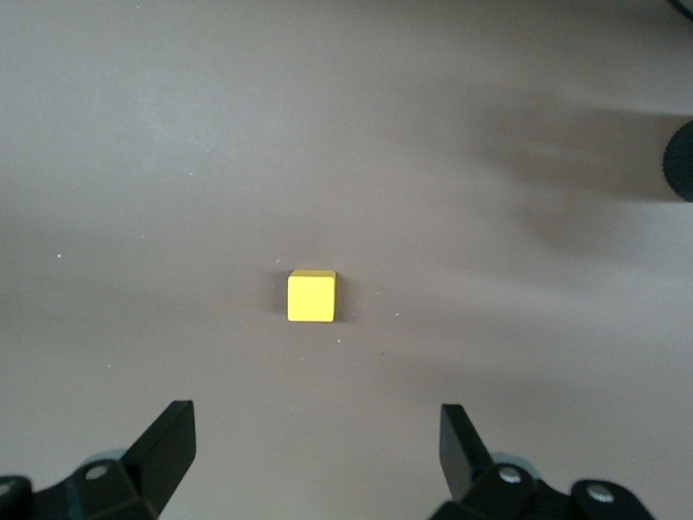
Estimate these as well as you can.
Q: how far are the fingertips from the yellow block, in inches? No need to be exact. Use a full sentence.
The distance separating the yellow block from the fingertips is 11 in.
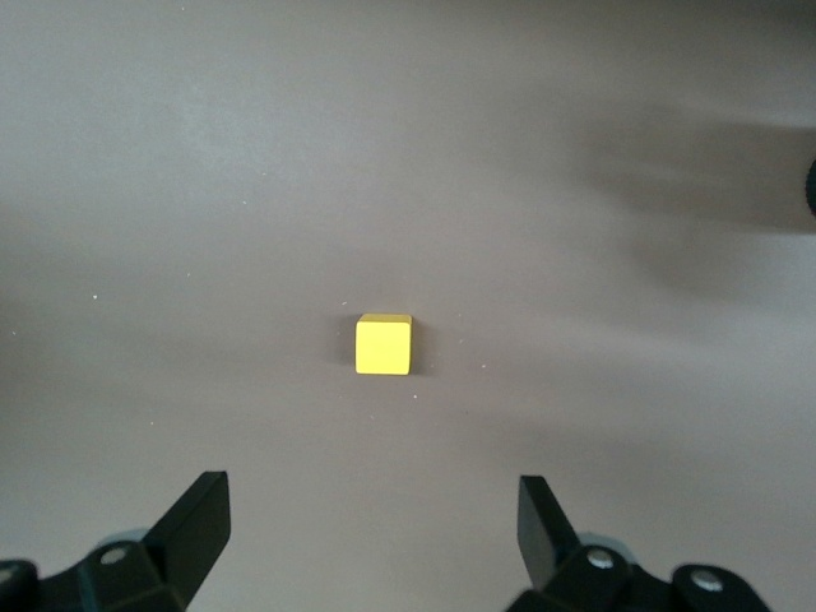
Q: how far are the fingertips from the yellow block, in inches? No need to be exact. Use a full sentence.
The distance separating the yellow block from the fingertips is 12 in.
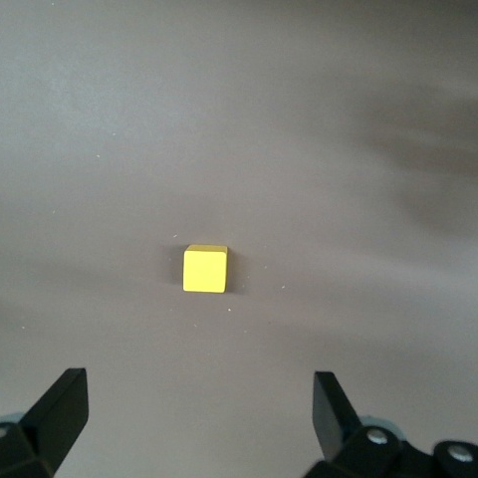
Q: how far are the fingertips from the yellow block, in inches? No need to be exact. Use a full sentence.
The distance separating the yellow block from the fingertips is 12 in.
